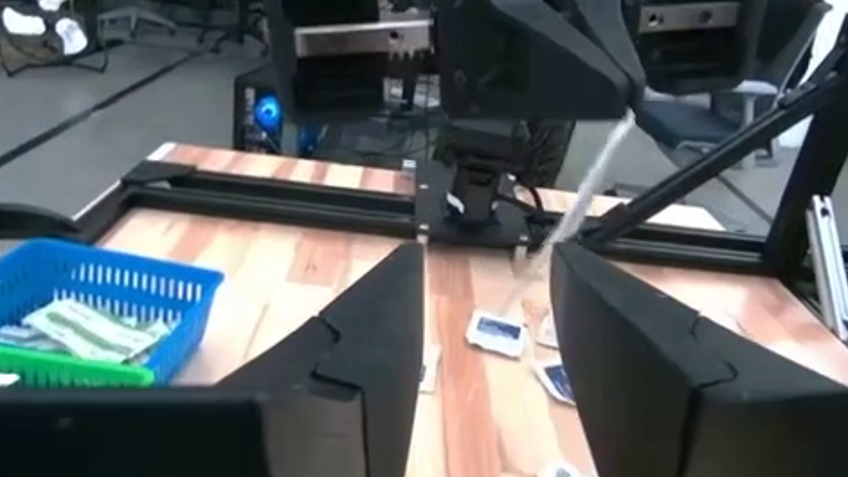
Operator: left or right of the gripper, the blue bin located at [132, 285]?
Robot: left
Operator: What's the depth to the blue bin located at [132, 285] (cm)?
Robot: about 43.4 cm
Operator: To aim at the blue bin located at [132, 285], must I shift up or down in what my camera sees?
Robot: down
